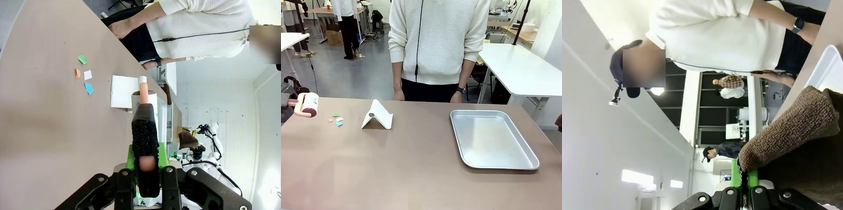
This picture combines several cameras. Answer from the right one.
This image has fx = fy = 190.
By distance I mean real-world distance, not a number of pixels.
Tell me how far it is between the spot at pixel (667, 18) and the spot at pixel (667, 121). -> Around 3.7 m.
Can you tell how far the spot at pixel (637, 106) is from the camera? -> It's 3.0 m away.
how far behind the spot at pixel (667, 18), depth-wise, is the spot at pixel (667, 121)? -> It's 3.5 m farther away.
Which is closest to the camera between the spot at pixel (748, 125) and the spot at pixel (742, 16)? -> The spot at pixel (742, 16) is the nearer one.
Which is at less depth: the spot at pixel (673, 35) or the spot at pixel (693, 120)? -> The spot at pixel (673, 35) is closer.
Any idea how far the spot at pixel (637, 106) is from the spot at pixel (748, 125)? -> It's about 3.3 m.
